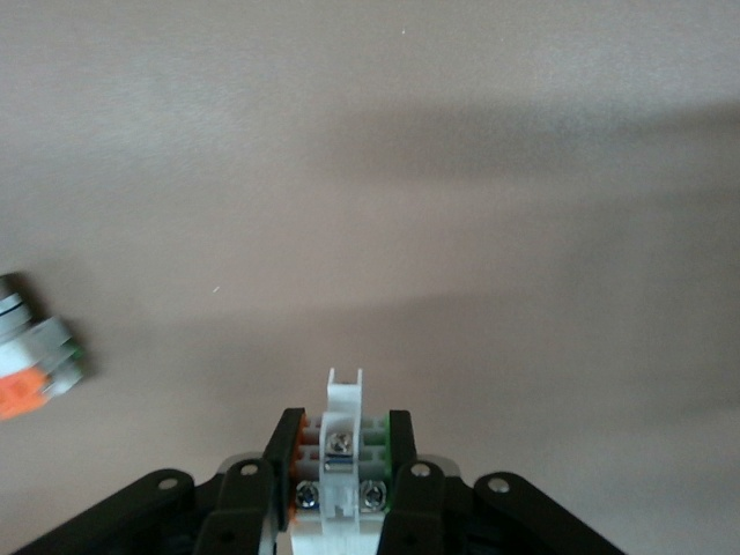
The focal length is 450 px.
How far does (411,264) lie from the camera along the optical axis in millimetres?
225

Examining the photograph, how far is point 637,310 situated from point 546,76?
0.13 meters

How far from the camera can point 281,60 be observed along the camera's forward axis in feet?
0.63

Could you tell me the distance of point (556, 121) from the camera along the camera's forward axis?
0.674ft

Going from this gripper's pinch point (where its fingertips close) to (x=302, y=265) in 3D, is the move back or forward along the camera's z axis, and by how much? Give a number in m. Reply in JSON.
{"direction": "forward", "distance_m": 0.057}

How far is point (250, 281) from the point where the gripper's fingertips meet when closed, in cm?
10.0

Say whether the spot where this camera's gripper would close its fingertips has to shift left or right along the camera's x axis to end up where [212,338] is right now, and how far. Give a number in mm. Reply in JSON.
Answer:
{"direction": "left", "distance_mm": 74}

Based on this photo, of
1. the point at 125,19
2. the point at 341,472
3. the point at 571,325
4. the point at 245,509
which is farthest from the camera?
the point at 571,325

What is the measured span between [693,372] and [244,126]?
27.6cm

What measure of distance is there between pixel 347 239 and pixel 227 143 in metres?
0.07

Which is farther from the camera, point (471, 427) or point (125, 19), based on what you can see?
point (471, 427)

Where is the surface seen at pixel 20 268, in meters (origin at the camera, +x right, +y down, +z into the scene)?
(-0.171, -0.007, 0.215)

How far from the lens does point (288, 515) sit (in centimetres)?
12.9

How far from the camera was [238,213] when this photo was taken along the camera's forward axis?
0.21 meters

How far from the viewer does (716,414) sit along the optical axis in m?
0.27

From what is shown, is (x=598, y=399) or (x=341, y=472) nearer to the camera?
(x=341, y=472)

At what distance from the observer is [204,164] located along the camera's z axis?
204mm

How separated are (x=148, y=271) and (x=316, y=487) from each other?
0.478ft

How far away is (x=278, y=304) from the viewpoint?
0.23 meters

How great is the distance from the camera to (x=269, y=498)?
0.11 m

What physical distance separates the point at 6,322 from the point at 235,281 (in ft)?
0.34

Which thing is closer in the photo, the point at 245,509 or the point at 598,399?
the point at 245,509

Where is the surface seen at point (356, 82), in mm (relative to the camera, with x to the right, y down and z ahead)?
(-7, -87, 196)

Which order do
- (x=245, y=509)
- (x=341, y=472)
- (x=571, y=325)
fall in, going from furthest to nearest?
1. (x=571, y=325)
2. (x=341, y=472)
3. (x=245, y=509)

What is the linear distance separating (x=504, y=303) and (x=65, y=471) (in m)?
0.27

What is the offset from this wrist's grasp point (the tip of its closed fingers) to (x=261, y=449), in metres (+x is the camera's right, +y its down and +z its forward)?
(-0.054, 0.034, 0.093)

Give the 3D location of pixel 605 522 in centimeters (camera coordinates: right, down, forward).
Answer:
(15.2, 15.7, 29.1)
